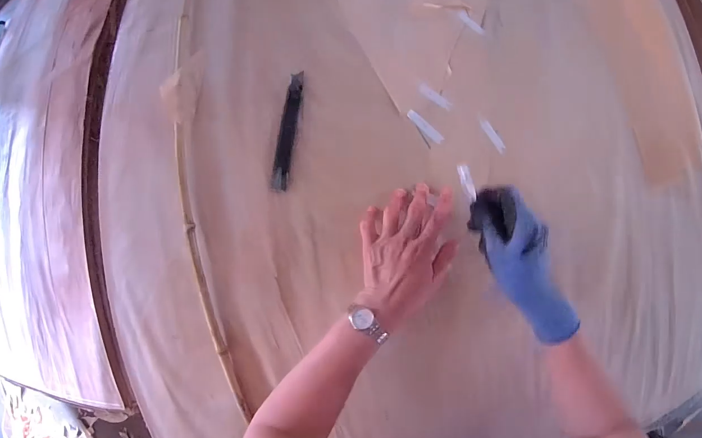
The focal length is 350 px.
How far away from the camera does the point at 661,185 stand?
0.425m

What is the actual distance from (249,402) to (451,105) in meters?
0.513

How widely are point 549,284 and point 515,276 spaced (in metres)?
0.038

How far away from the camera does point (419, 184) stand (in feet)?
1.453

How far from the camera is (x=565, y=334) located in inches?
11.64

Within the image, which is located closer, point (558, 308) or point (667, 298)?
point (558, 308)

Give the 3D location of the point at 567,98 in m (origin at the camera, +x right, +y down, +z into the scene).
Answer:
(0.329, -0.198, 0.442)

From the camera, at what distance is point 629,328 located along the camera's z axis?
0.429 meters

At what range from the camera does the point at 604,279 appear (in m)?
0.429

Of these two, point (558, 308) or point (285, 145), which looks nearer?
point (558, 308)

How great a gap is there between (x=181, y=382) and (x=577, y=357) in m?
0.542

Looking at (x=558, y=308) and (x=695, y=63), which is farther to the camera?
(x=695, y=63)

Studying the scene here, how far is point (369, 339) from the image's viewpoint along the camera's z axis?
14.88 inches

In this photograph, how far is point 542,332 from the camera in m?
0.307

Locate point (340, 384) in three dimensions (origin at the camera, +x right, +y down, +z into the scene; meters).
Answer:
(-0.019, 0.184, 0.357)

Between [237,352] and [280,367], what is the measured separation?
0.064 metres

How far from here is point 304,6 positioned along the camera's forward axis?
454 mm

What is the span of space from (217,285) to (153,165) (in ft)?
0.629

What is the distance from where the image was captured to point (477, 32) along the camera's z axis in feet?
1.460

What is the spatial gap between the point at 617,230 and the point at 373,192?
39.5cm

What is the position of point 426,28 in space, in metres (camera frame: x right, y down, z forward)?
(0.098, -0.285, 0.449)
